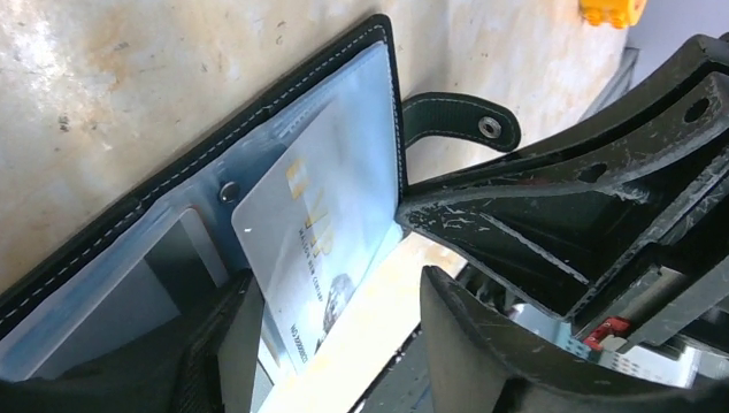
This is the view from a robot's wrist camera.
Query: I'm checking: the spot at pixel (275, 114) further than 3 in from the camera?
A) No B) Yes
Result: B
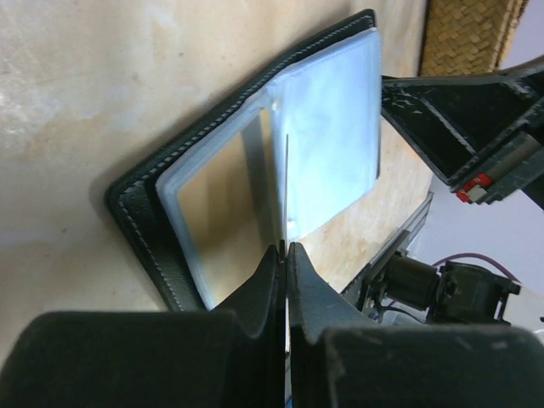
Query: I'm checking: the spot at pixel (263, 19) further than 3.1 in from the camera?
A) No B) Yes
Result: B
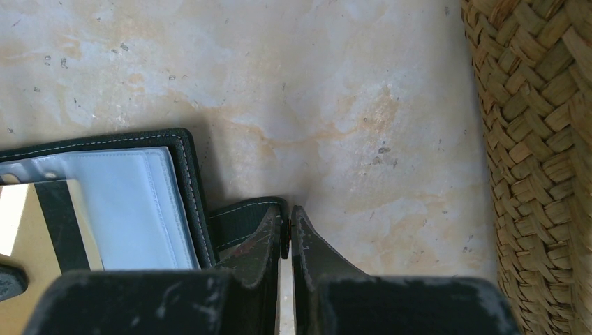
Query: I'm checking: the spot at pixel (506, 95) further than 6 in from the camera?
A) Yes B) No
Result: B
